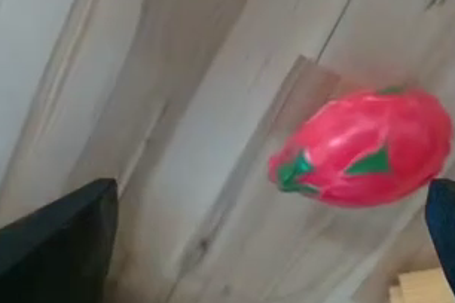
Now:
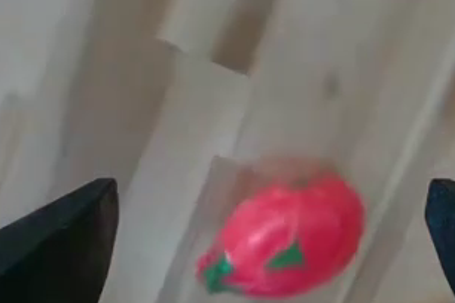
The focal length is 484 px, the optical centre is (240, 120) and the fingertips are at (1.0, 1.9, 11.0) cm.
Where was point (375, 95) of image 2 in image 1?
out of view
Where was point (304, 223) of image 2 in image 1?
[394, 129]
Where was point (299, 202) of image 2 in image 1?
[390, 108]
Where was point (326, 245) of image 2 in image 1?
[411, 157]
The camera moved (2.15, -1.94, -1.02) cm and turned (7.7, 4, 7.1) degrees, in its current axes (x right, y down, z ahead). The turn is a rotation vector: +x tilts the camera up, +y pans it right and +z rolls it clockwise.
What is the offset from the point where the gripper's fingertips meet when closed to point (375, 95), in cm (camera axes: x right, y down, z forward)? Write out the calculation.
Same point in image 1: out of view, so can't triangulate
Depth ≈ 24.0 cm
Right of the camera = (x - centre x) · depth / focal length = (375 - 240) · 24.0 / 484 = 6.7 cm
Down from the camera = (y - centre y) · depth / focal length = (95 - 120) · 24.0 / 484 = -1.2 cm
From the fingertips = (right, down, depth) - fingertips = (6.7, -1.2, 24.0) - (1.0, 1.9, 11.0) = (5.7, -3.1, 13.0) cm
Would the fingertips close on that exact spot? no
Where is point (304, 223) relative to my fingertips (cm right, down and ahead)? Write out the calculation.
Same point in image 1: (394, 129)
Lens distortion: small
Corrected for the turn = (394, 129) rotated by (-7.7, -4, -7.1) degrees = (363, 177)
Shift in x = 363 - 304 = 59 px
Pixels from centre = 363 - 240 = 123 px
Depth = (focal length · move right - pixels from centre · move ahead) / shift = (484 · 2.15 - 123 · (-1.02)) / 59 = (1040.6 - (-125.46)) / 59 = 1166.06 / 59 = 19.8 cm
Right of the camera = (x - centre x) · depth / focal length = (304 - 240) · 19.8 / 484 = 2.6 cm
Down from the camera = (y - centre y) · depth / focal length = (223 - 120) · 19.8 / 484 = 4.2 cm
From the fingertips = (right, down, depth) - fingertips = (2.6, 4.2, 19.8) - (1.0, 1.9, 11.0) = (1.6, 2.3, 8.8) cm
Would the fingertips close on that exact spot? no
